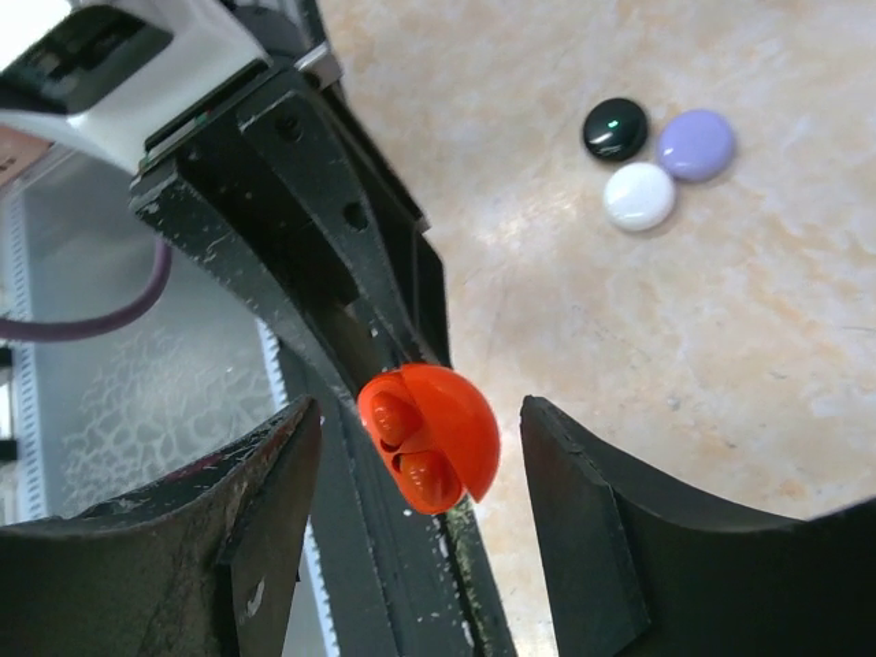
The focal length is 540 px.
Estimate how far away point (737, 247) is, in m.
0.364
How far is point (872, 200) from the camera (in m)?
0.337
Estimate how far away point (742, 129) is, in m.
0.374
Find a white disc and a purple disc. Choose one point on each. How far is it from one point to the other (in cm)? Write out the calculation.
White disc: pixel (639, 190), depth ~ 37.6 cm
Purple disc: pixel (698, 143), depth ~ 36.5 cm
Offset in the image plane ~ 4.8 cm
Depth offset = 37.6 - 36.5 = 1.1 cm
Distance = sqrt(offset in the image plane**2 + depth offset**2) = sqrt(4.8**2 + 1.1**2) = 4.9 cm
